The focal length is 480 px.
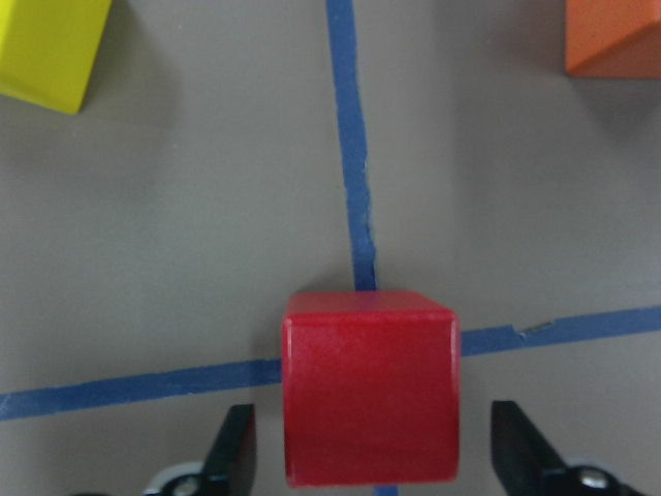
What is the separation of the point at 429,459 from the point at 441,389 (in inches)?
0.81

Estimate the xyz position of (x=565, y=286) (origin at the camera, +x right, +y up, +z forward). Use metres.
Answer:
(0.089, -0.016, 0.189)

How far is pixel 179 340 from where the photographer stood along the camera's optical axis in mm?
182

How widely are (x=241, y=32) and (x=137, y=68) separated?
3.9 centimetres

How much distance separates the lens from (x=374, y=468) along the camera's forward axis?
0.137 meters

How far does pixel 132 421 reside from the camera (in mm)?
184

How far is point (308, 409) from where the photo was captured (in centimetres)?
13.5

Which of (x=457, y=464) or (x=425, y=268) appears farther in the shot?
(x=425, y=268)

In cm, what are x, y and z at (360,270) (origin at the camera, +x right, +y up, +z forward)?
(0.8, -0.9, 18.3)

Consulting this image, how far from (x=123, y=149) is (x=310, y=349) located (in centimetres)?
10.2

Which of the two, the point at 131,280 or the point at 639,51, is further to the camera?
the point at 131,280

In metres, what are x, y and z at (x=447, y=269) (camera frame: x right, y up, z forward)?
(0.042, -0.008, 0.185)

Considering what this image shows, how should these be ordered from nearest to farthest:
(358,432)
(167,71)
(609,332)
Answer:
(358,432)
(167,71)
(609,332)

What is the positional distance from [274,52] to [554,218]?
122mm

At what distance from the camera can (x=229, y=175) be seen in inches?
6.97

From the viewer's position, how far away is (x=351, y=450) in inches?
5.38

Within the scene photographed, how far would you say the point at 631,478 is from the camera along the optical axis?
0.653 ft

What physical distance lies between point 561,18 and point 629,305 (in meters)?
0.114

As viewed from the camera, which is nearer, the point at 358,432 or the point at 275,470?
the point at 358,432

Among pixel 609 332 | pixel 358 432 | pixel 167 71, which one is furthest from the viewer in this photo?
pixel 609 332

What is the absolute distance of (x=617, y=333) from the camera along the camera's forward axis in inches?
7.57

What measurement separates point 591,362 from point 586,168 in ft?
0.251

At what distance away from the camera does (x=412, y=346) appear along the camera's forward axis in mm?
136
